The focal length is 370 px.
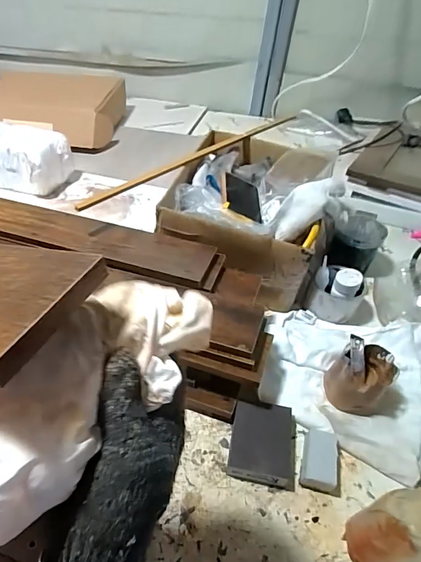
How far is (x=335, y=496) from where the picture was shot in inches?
16.33

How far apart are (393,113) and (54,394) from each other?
1.291 metres

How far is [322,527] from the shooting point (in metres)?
0.384

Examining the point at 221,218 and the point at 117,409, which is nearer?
the point at 117,409

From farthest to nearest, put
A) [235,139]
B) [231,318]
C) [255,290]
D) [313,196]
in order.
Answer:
[235,139]
[313,196]
[255,290]
[231,318]

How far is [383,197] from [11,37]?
132.8 centimetres

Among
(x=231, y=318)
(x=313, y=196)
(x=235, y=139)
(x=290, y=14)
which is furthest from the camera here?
(x=290, y=14)

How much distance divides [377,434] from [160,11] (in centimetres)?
127.4

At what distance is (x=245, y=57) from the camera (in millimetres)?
1266

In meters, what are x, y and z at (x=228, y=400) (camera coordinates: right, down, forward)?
(0.022, 0.161, 0.473)

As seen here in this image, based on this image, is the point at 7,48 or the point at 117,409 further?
the point at 7,48

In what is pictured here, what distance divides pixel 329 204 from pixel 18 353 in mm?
553

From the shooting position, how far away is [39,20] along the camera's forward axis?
136.4 centimetres

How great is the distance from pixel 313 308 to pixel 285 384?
0.149 metres

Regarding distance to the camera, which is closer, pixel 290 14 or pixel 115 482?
pixel 115 482

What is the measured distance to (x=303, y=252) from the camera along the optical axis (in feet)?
1.919

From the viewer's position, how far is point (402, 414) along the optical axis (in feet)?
1.678

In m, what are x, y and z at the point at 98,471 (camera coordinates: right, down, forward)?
(-0.055, 0.095, 0.162)

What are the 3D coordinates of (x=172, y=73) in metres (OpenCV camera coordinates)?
(-0.139, -0.608, 1.343)

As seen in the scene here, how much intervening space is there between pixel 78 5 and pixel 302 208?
114.0cm

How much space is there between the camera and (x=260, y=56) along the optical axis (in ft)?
4.112

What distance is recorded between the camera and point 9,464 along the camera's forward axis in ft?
0.472

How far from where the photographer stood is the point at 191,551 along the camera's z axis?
1.115 feet
